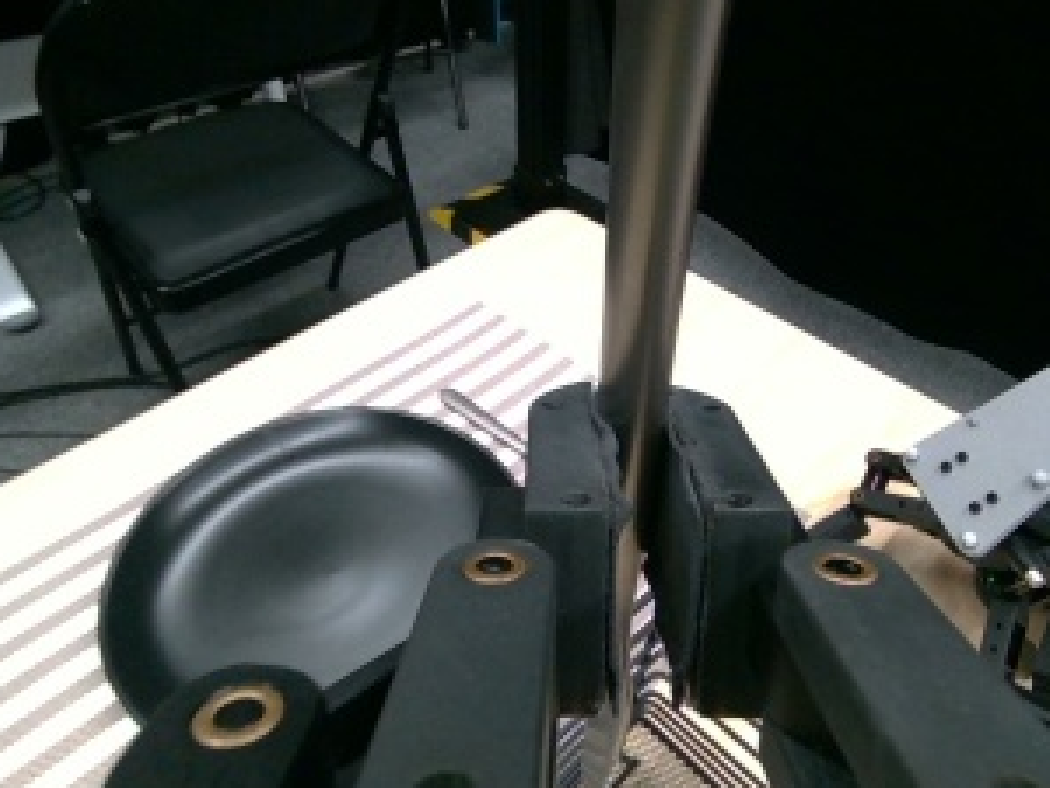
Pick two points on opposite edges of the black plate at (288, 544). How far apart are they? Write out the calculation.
Physical size ~ 20.6 cm
Edges: (105, 657), (489, 454)
Size in the image = sqrt((489 - 105)**2 + (657 - 454)**2) = 434 px
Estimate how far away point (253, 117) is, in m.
1.233
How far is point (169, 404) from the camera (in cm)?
49.0
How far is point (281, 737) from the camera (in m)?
0.054
